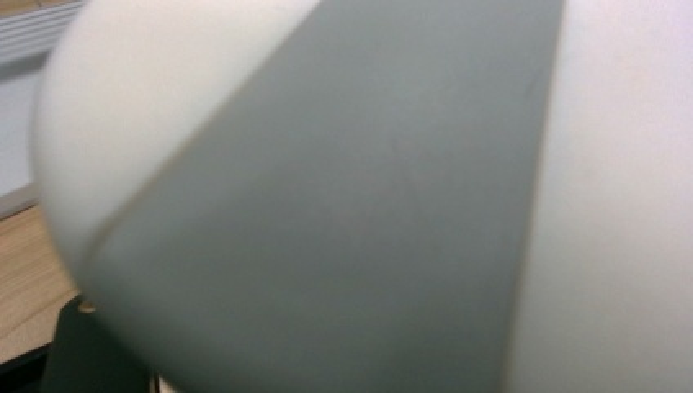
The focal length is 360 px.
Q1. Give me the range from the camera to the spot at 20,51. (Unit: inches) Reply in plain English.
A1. In this image, the depth of the spot at 20,51 is roughly 8.5 inches.

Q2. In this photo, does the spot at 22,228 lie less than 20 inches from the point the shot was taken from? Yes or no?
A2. Yes

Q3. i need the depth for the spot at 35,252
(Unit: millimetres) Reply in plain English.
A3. Relative to the camera, the spot at 35,252 sits at a depth of 161 millimetres.

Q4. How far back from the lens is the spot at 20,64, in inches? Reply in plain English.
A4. Along the camera's viewing axis, the spot at 20,64 is 8.2 inches out.

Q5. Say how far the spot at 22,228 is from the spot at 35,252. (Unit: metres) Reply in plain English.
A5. The spot at 35,252 lies at a distance from the spot at 22,228 of about 0.017 metres.

